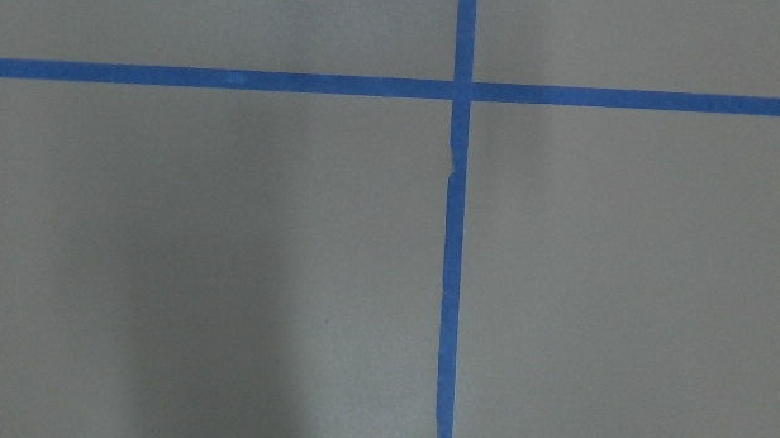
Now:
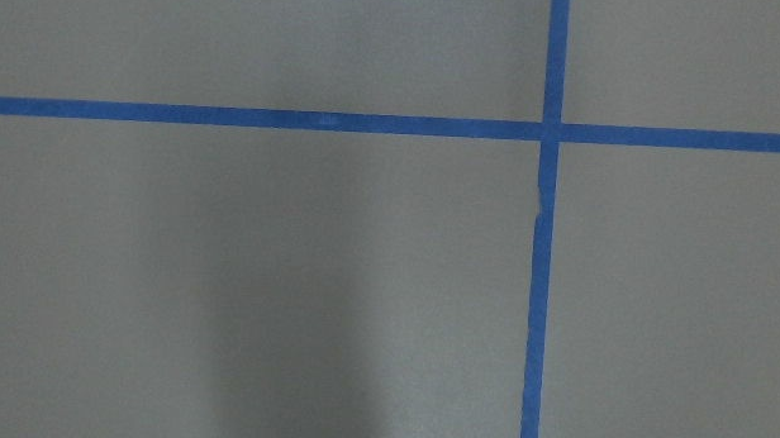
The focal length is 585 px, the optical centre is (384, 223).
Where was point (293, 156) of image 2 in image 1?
[200, 115]
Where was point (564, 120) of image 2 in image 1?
[475, 79]
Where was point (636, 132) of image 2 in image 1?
[545, 91]
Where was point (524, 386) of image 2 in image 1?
[440, 346]
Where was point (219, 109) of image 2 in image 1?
[121, 66]
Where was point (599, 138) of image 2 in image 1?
[509, 97]
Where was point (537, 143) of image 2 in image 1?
[449, 102]
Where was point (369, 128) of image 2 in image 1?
[279, 86]
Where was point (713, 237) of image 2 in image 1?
[620, 194]
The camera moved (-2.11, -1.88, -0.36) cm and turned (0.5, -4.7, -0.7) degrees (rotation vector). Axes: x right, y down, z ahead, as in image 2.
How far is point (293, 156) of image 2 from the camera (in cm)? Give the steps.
In image 1: (200, 115)
Lens distortion: small
Without the rotation = (200, 115) rotated by (-0.5, 4.7, 0.7) degrees = (253, 121)
Shift in x = 253 − 293 = -40 px
Pixels from centre = 253 − 384 = -131 px
Depth = (focal length × move right − pixels from centre × move ahead) ÷ shift = (585 × (-2.11) − (-131) × (-0.36)) ÷ (-40) = (-1234.35 − 47.16) ÷ (-40) = -1281.51 ÷ (-40) = 32.0 cm
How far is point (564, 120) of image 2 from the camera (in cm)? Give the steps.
In image 1: (475, 79)
Lens distortion: small
Without the rotation = (475, 79) rotated by (-0.5, 4.7, 0.7) degrees = (526, 84)
Shift in x = 526 − 564 = -38 px
Pixels from centre = 526 − 384 = 142 px
Depth = (focal length × move right − pixels from centre × move ahead) ÷ shift = (585 × (-2.11) − 142 × (-0.36)) ÷ (-38) = (-1234.35 − (-51.12)) ÷ (-38) = -1183.23 ÷ (-38) = 31.1 cm
